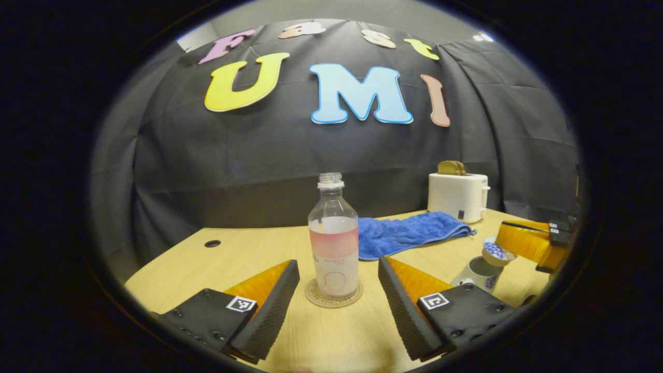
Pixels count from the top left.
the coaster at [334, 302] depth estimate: 0.193 m
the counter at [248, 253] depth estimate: 0.364 m
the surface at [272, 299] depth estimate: 0.075 m
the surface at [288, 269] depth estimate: 0.120 m
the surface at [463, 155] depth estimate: 0.657 m
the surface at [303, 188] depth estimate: 0.525 m
